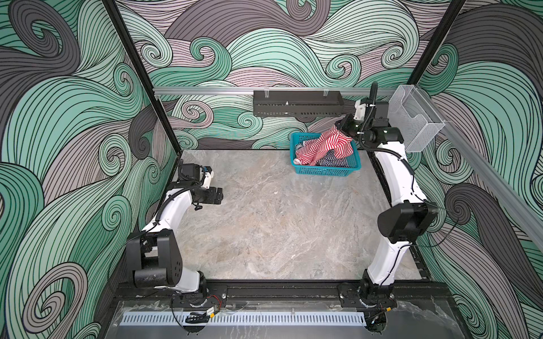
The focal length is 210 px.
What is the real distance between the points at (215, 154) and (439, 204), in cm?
109.6
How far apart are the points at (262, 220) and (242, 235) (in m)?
0.11
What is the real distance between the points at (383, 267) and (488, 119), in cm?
55.7
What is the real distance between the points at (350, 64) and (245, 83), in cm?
47.0
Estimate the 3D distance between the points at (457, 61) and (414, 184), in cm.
56.8
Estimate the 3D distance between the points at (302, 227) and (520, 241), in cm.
64.4
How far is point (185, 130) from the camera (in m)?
1.17
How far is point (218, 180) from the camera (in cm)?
110.1
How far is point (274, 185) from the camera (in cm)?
107.6
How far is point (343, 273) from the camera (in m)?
0.80
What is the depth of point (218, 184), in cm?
109.1
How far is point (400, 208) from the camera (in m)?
0.48
